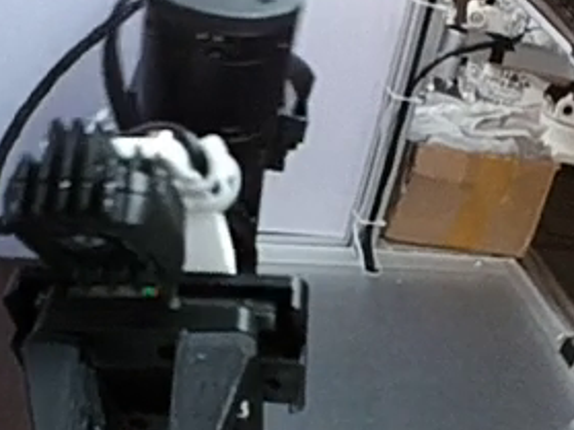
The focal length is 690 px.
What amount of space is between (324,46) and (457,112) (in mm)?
226

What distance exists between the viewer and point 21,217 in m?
0.14

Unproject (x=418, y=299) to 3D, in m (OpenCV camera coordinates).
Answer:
(0.161, 0.100, 0.832)

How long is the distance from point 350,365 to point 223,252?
517 millimetres

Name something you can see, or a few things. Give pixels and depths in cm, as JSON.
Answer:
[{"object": "cardboard box", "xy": [463, 194], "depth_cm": 89.1}]

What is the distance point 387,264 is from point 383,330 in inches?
5.42

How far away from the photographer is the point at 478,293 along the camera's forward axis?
0.87m

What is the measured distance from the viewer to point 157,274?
6.90 inches

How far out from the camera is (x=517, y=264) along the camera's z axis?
37.75 inches

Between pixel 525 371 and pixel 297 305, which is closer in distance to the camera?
pixel 297 305

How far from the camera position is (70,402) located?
0.19 m

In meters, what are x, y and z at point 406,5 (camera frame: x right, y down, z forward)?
(0.138, -0.238, 0.760)

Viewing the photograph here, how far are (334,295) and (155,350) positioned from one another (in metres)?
0.61

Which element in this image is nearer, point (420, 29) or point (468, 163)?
point (420, 29)

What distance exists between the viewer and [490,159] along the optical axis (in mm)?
866

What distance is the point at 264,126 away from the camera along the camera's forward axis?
0.25m

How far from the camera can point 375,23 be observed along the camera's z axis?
76.8 centimetres
